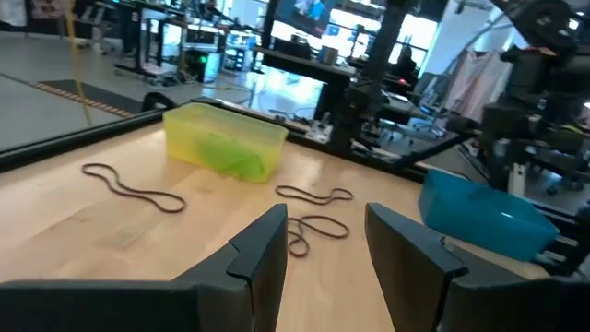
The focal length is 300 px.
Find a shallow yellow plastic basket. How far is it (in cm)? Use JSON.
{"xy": [219, 139], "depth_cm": 45.5}
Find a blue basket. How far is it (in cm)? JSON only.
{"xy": [476, 213], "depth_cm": 45.0}
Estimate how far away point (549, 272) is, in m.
0.462
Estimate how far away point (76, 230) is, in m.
0.290
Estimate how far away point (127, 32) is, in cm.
429.8
